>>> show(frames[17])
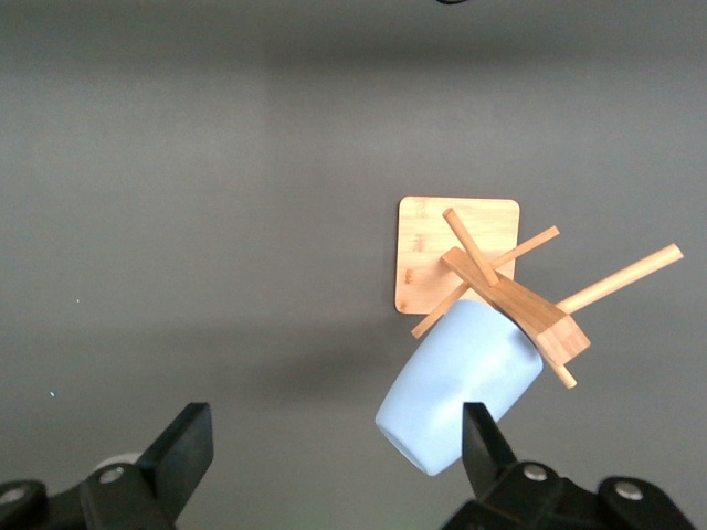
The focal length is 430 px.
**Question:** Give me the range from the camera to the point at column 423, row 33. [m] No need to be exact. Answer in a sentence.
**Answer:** From the look of it, the point at column 423, row 33 is 0.55 meters from the camera.

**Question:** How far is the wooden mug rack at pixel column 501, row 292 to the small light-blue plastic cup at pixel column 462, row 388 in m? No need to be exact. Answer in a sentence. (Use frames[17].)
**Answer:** The wooden mug rack at pixel column 501, row 292 and the small light-blue plastic cup at pixel column 462, row 388 sit about 0.10 meters from each other.

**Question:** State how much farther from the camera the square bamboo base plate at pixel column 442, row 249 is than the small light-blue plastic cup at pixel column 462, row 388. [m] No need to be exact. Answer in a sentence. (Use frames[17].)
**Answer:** Along the optical axis, the square bamboo base plate at pixel column 442, row 249 is offset behind the small light-blue plastic cup at pixel column 462, row 388 by 0.31 meters.

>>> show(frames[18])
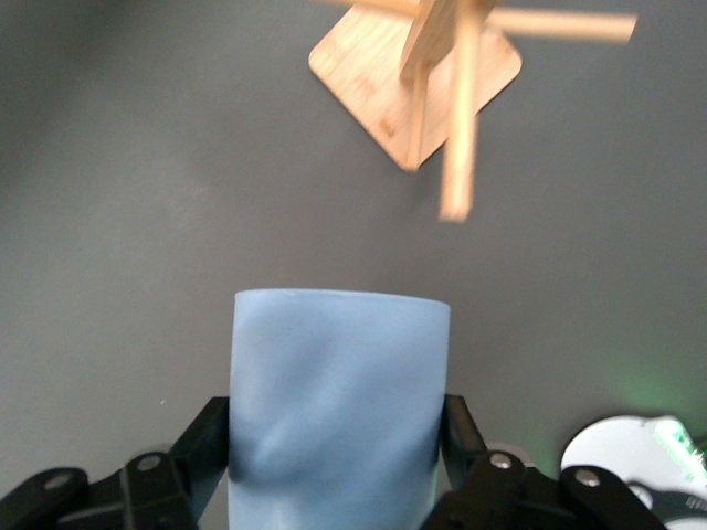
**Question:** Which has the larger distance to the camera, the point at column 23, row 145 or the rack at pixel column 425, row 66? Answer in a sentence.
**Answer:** Of the point at column 23, row 145 and the rack at pixel column 425, row 66, the more distant from the viewpoint is the point at column 23, row 145.

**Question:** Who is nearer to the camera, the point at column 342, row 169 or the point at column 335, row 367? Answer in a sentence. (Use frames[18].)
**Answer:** Between the point at column 342, row 169 and the point at column 335, row 367, the one closer to the camera is the point at column 335, row 367.

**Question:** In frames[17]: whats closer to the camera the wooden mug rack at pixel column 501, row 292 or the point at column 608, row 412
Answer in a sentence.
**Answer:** Looking at the wooden mug rack at pixel column 501, row 292 and the point at column 608, row 412, what sits nearer the lens is the wooden mug rack at pixel column 501, row 292.

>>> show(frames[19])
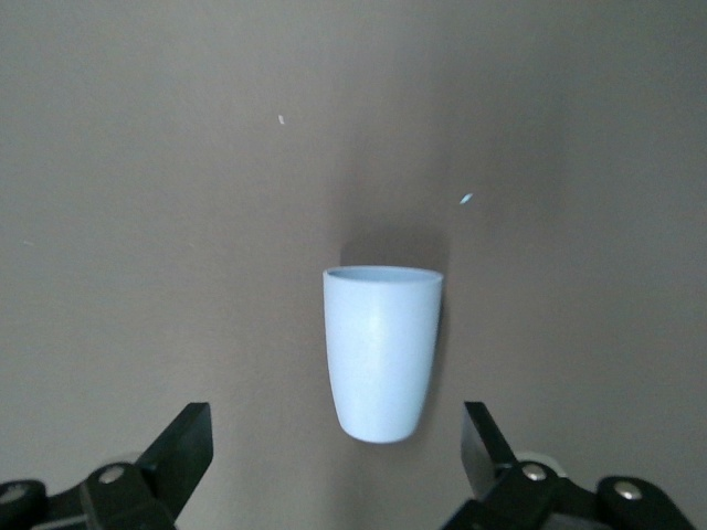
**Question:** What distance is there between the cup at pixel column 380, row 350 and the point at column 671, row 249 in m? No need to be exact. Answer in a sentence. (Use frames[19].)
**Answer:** The distance from the cup at pixel column 380, row 350 to the point at column 671, row 249 is 0.26 meters.

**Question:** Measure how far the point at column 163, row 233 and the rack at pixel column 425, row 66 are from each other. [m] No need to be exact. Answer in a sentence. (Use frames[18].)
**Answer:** The estimated distance from the rack at pixel column 425, row 66 to the point at column 163, row 233 is 0.36 meters.

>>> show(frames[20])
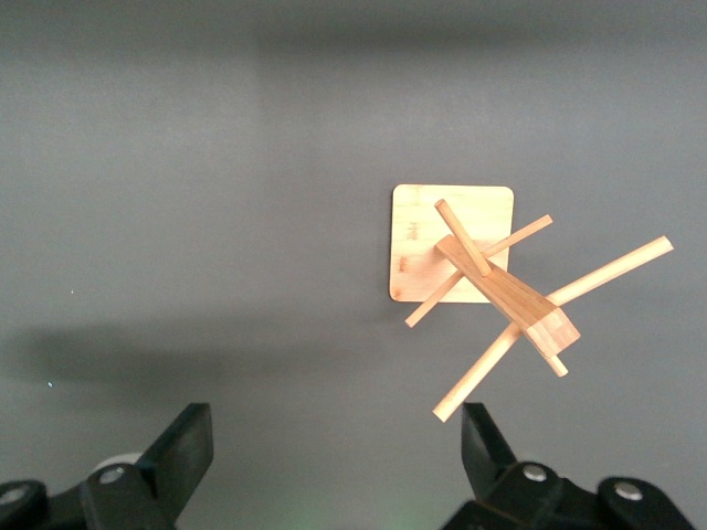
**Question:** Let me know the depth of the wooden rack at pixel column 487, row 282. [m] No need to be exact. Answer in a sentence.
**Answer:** In camera coordinates, the wooden rack at pixel column 487, row 282 has a depth of 0.36 meters.

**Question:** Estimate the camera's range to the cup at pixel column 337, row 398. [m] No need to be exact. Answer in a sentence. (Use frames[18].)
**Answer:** In camera coordinates, the cup at pixel column 337, row 398 has a depth of 0.12 meters.

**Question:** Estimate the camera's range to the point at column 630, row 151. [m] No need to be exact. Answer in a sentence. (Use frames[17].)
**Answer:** From the look of it, the point at column 630, row 151 is 0.57 meters from the camera.

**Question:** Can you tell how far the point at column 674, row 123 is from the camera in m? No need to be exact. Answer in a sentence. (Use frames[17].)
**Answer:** The point at column 674, row 123 sits 0.56 meters from the camera.

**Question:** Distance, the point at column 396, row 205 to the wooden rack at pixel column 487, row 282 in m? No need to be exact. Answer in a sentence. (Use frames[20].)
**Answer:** A string stretched from the point at column 396, row 205 to the wooden rack at pixel column 487, row 282 would measure 0.24 meters.

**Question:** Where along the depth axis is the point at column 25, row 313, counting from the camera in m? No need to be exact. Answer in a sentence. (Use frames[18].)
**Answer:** The point at column 25, row 313 is at a depth of 0.55 meters.

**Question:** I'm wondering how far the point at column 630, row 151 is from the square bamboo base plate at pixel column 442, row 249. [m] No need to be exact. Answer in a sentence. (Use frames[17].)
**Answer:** The distance of the square bamboo base plate at pixel column 442, row 249 from the point at column 630, row 151 is about 0.28 meters.

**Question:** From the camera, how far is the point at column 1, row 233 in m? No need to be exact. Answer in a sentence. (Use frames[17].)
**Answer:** Along the camera's viewing axis, the point at column 1, row 233 is 0.59 meters out.

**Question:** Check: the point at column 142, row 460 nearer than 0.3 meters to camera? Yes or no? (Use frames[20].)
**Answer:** yes

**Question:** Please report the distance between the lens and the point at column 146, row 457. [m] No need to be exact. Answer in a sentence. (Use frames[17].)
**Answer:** The scene depth at the point at column 146, row 457 is 0.12 meters.

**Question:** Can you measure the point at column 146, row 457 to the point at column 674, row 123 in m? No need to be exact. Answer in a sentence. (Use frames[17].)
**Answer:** The segment joining the point at column 146, row 457 and the point at column 674, row 123 has a length of 0.70 meters.

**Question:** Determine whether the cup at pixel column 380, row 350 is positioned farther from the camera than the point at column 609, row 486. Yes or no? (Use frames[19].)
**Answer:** yes

